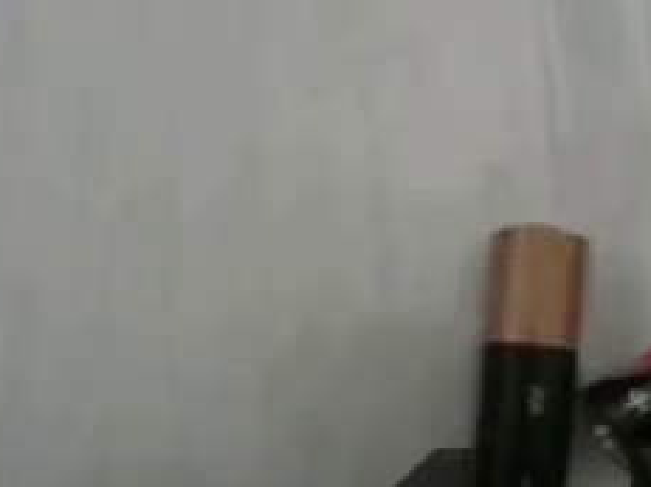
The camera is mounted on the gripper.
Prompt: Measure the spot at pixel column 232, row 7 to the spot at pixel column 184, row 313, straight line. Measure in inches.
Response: approximately 1.8 inches

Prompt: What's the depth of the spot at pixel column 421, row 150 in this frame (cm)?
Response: approximately 13.7 centimetres

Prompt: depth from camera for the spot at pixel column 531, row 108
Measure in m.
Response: approximately 0.138 metres

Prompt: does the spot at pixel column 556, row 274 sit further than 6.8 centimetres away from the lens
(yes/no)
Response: yes

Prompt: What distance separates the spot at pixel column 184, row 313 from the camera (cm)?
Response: approximately 13.5 centimetres

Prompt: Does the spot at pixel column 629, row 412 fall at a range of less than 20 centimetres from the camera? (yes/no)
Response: yes

